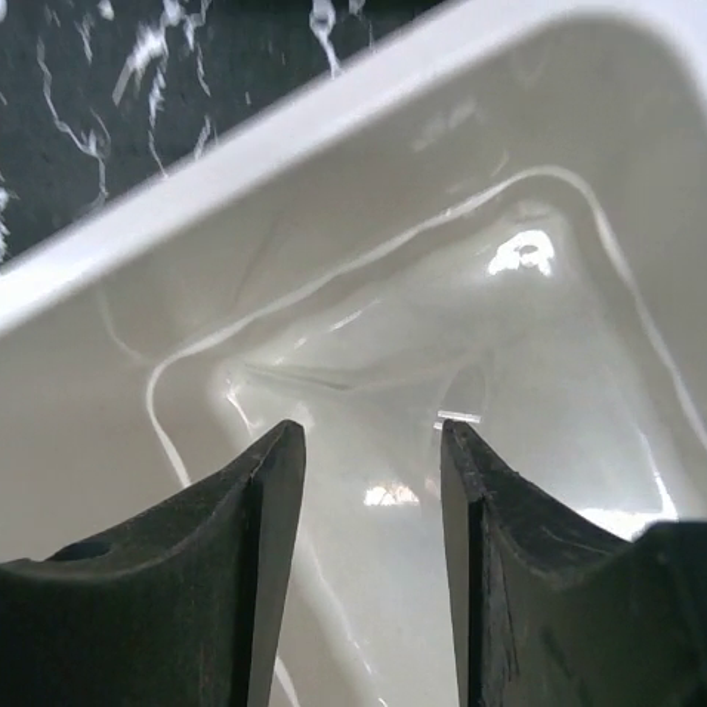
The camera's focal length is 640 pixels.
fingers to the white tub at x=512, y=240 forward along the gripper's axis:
0.117 metres
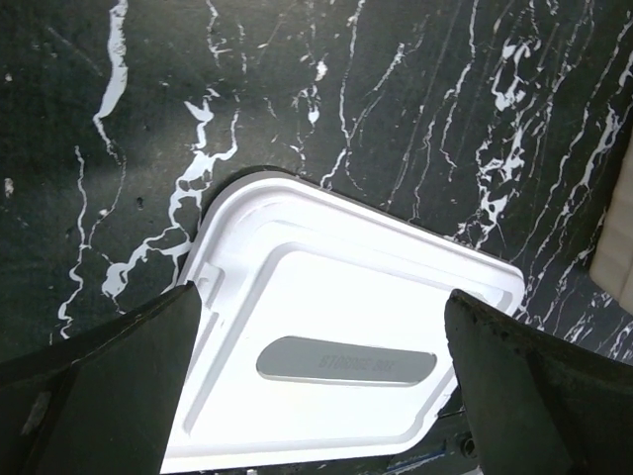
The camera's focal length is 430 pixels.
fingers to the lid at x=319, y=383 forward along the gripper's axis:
0.036 metres
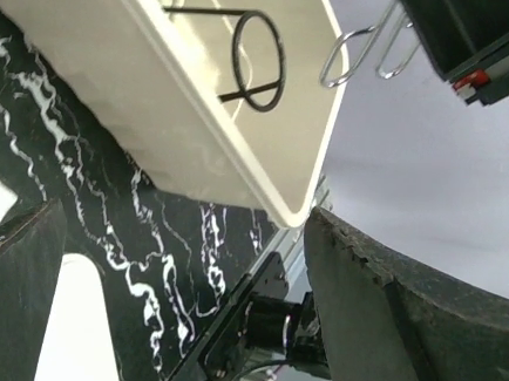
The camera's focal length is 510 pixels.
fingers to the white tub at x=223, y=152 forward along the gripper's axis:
0.141 metres
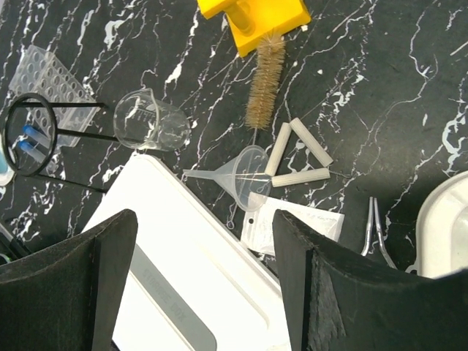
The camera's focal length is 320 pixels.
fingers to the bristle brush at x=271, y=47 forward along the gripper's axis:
0.211 metres
